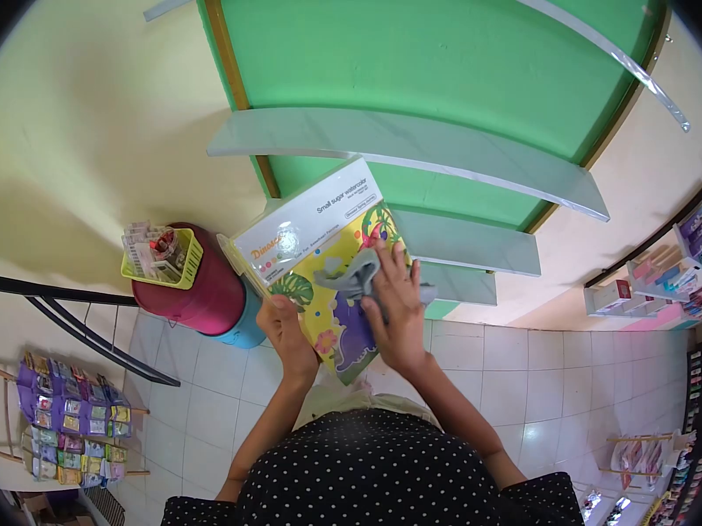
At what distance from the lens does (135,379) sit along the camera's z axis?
112.3cm

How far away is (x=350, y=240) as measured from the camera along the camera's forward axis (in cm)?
27.3

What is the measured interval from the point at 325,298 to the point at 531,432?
1.521m

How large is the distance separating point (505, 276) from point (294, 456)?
0.995 metres

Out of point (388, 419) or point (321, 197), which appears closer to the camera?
point (321, 197)

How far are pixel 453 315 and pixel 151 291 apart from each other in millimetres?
1241

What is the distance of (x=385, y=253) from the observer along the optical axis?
0.936ft

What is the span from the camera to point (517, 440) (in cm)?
98.9

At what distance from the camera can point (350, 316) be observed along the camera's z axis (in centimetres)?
28.4

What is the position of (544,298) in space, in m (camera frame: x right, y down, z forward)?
(0.763, 0.134, 0.860)

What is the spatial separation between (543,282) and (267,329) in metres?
0.934

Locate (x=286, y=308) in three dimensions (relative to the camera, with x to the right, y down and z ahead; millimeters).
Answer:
(-55, 39, 226)

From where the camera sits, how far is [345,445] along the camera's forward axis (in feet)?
0.643

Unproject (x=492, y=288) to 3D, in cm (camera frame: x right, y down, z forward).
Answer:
(42.3, 7.3, 72.6)

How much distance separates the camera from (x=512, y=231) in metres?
0.533

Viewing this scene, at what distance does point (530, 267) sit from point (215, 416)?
4.795 ft

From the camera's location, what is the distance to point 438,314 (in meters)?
1.308

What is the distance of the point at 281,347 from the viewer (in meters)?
0.243

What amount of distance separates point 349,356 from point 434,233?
1.111 feet
